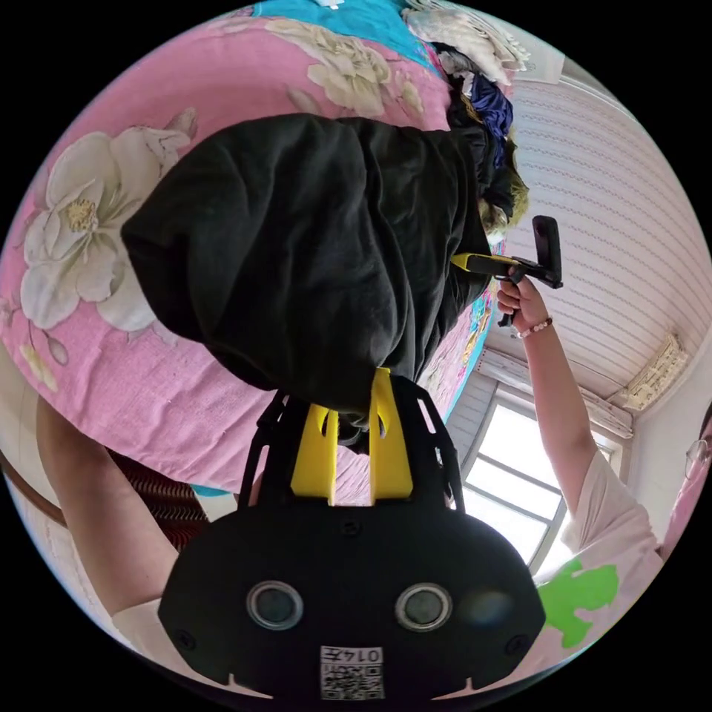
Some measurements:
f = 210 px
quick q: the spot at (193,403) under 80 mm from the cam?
no

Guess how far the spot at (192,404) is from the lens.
148 mm

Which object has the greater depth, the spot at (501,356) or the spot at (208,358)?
the spot at (501,356)

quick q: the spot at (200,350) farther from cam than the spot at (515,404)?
no

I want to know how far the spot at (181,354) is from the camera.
126 mm

